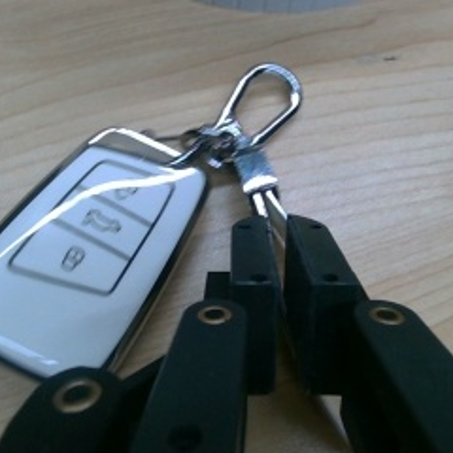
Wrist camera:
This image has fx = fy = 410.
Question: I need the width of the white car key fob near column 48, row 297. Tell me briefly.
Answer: 1.7 in wide.

